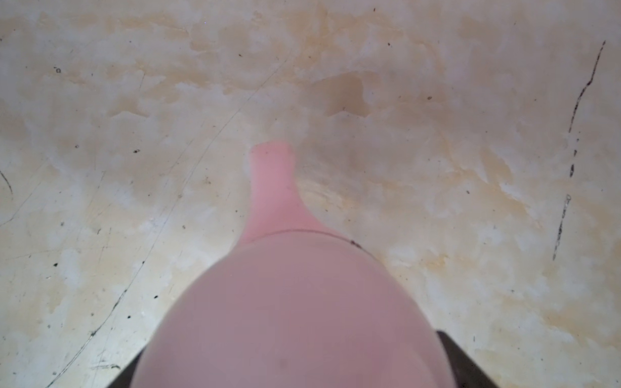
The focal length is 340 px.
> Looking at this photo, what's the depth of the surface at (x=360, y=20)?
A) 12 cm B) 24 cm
B
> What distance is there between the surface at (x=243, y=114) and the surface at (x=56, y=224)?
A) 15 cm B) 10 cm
A
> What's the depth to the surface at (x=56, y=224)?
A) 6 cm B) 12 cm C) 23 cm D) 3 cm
C
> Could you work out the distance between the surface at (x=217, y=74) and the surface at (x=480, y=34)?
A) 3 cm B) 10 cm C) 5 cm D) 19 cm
D
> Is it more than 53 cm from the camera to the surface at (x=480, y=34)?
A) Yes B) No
B
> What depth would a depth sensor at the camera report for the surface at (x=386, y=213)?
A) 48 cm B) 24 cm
B
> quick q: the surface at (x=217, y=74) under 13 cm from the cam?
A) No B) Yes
A
